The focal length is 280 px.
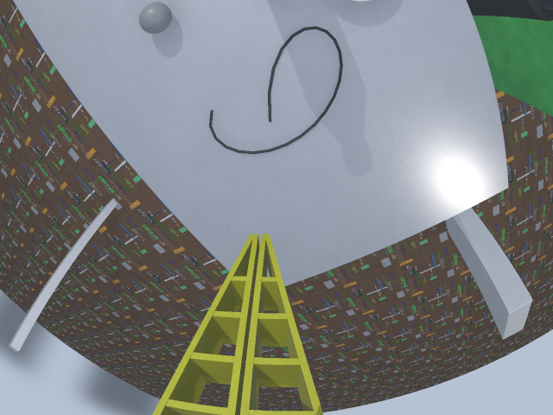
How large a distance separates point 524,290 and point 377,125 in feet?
2.96

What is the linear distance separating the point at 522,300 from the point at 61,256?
9.048 ft

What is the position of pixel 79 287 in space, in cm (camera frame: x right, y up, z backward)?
(-170.8, -69.4, -194.9)

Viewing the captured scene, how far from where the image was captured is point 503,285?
0.76 m

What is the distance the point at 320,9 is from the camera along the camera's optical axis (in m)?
0.28

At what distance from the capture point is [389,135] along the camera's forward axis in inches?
14.50

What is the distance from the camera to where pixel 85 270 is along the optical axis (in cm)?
178.8

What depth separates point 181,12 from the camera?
0.28 meters

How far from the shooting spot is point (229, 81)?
340mm

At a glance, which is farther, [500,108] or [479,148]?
[500,108]

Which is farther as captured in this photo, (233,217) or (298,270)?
(298,270)

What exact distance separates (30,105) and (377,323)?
8.900 feet

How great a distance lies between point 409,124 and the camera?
0.35 m

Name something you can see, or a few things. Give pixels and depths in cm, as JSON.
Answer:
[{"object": "ball", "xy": [155, 17], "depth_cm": 25.5}]

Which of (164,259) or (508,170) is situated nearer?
(508,170)

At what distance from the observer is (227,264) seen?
0.54 m

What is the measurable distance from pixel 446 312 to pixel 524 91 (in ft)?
6.24

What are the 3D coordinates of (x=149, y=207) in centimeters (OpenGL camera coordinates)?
(-67.8, -0.2, -139.7)
